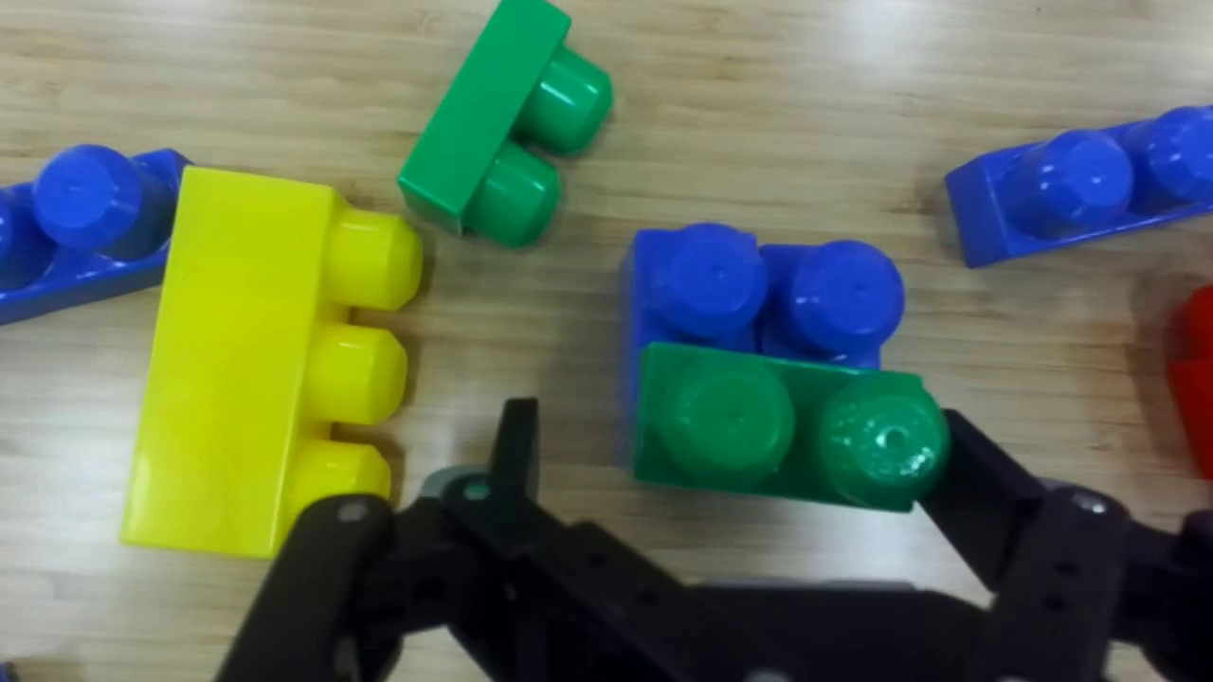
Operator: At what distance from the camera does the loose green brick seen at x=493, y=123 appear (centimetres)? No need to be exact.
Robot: Roughly 18 cm.
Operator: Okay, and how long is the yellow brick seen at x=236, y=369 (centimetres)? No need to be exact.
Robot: 9 cm or so.
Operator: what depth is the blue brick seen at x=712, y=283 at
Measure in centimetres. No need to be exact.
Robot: Roughly 15 cm from the viewpoint.
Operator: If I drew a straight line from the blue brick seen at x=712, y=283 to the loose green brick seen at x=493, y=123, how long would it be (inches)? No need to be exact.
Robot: The distance is about 3 in.
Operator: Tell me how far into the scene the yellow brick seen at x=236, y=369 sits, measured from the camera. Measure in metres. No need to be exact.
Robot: 0.17 m from the camera.
